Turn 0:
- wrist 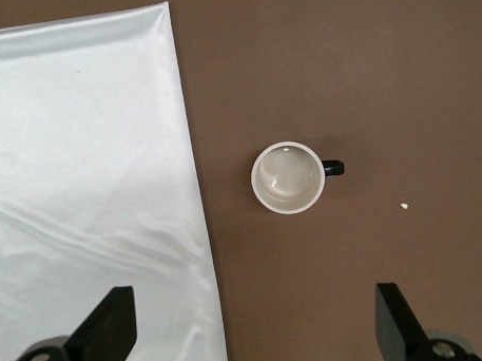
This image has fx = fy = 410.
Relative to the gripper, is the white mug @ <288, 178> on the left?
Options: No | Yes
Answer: No
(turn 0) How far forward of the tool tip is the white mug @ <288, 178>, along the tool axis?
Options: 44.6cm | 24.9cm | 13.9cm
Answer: 44.6cm
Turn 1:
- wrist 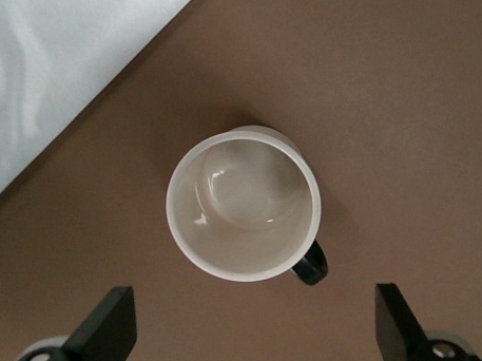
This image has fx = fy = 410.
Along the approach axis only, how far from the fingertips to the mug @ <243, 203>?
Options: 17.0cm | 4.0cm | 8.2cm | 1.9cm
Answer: 17.0cm
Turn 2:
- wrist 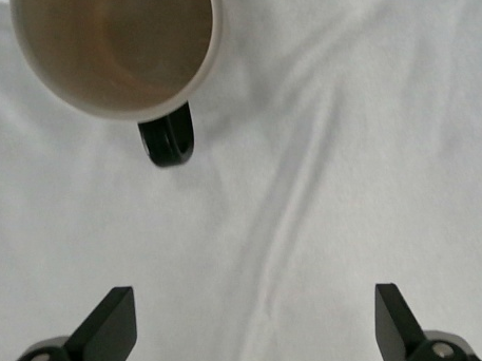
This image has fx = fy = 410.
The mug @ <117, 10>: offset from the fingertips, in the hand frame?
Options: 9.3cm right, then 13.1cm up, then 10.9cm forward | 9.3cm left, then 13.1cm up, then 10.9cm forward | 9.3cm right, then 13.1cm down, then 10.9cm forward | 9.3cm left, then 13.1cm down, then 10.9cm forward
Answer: 9.3cm left, then 13.1cm up, then 10.9cm forward
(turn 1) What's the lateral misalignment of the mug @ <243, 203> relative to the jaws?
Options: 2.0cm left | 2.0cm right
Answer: 2.0cm left
